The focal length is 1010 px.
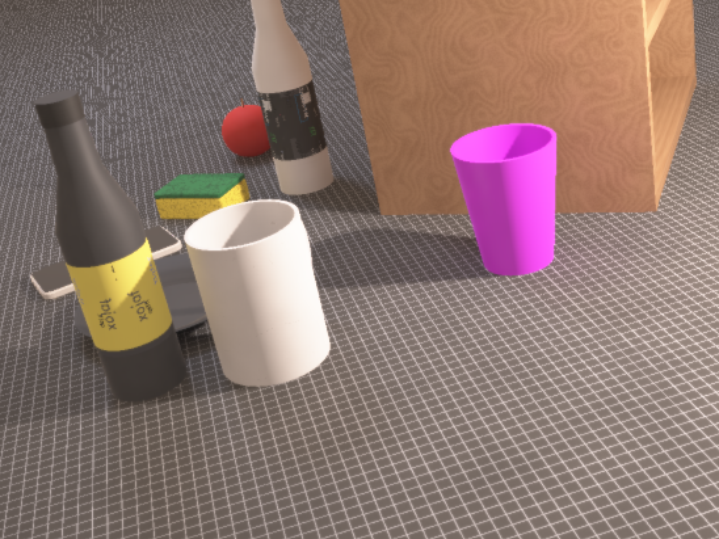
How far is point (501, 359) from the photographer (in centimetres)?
72.1

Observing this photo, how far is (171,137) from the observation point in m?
1.376

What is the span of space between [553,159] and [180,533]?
403mm

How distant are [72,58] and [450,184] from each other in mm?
1260

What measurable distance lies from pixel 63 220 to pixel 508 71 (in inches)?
15.78

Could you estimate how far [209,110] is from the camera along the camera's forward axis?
1.459 m

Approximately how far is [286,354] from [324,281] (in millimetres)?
158

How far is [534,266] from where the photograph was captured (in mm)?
828

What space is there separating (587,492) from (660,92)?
66.6cm

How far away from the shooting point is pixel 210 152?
1281 mm

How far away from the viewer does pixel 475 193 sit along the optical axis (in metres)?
0.803

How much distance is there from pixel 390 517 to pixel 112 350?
0.268 m

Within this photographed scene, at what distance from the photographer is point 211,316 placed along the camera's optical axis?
744 mm

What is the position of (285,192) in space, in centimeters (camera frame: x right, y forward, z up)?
(-8.1, 110.0, 8.4)

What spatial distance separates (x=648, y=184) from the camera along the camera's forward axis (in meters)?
0.878

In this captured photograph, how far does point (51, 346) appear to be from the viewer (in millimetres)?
877

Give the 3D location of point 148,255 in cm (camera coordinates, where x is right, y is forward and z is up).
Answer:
(-15.4, 74.3, 1.1)

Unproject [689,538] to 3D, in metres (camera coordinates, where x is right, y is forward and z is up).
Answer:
(0.175, 0.531, -0.142)
